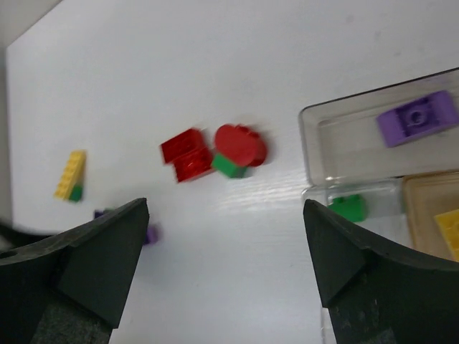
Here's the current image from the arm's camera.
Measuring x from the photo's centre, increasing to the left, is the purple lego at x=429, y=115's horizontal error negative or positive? negative
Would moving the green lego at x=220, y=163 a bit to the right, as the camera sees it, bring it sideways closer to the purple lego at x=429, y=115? yes
